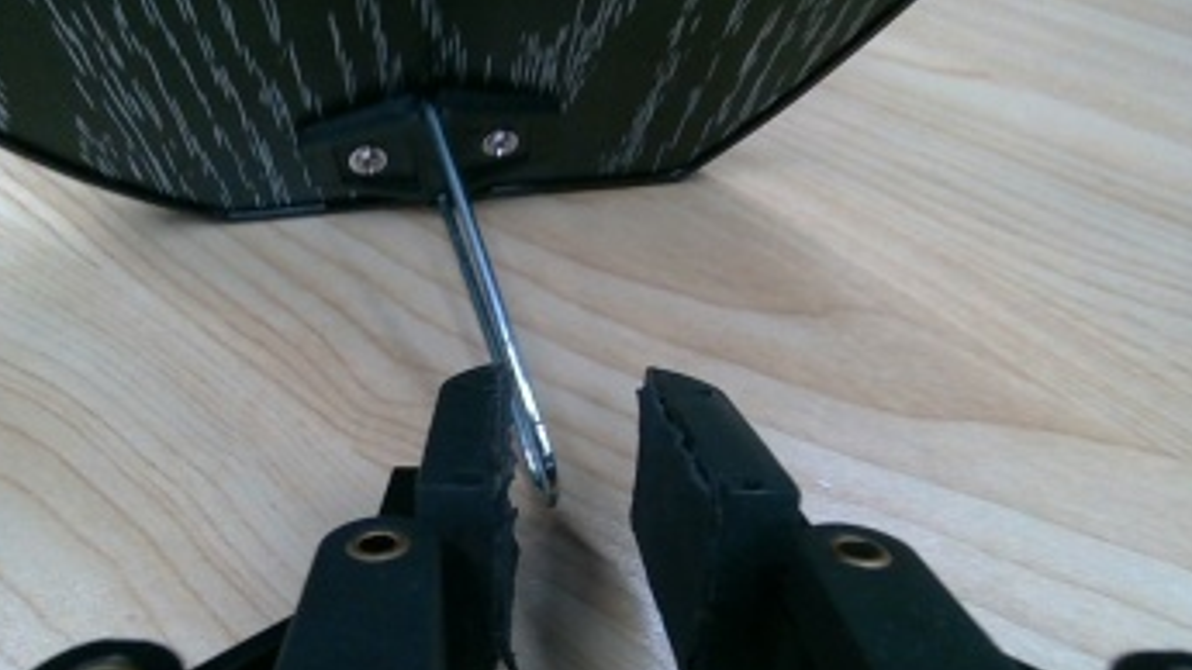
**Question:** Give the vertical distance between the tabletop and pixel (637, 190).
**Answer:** around 0.0 cm

